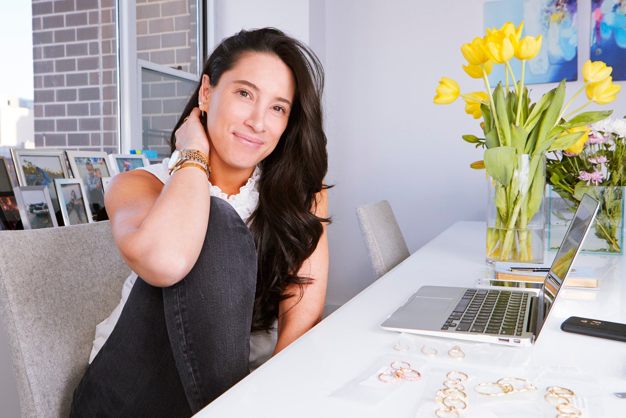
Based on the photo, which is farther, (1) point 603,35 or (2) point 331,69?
(2) point 331,69

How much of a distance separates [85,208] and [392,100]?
182cm

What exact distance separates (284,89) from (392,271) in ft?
1.79

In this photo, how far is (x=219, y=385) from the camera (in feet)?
2.42

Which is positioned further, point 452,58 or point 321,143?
point 452,58

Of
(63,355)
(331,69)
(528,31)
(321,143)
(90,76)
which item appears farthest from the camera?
(331,69)

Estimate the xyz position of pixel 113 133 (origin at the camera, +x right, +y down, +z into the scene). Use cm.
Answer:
(-93, -35, 219)

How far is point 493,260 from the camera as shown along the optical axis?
1231 mm

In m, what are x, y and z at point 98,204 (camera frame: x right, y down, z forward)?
(-0.74, -0.01, 1.62)

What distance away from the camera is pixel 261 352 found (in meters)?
1.13

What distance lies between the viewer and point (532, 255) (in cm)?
119

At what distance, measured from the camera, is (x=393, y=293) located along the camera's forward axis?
0.97m

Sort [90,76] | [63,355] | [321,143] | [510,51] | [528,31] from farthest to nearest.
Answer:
[528,31], [90,76], [321,143], [510,51], [63,355]

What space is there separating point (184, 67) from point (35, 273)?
204 cm

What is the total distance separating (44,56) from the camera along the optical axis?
5.93 feet

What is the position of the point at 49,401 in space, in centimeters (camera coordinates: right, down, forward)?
(-48, 35, 85)

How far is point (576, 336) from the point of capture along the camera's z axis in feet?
2.34

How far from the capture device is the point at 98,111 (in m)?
2.11

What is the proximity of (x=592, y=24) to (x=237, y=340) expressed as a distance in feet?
8.04

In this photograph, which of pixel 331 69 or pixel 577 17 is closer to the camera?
pixel 577 17

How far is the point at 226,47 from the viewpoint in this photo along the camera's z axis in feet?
4.15

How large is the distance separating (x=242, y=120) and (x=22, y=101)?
3.41 feet

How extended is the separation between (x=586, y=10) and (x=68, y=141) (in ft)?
8.28
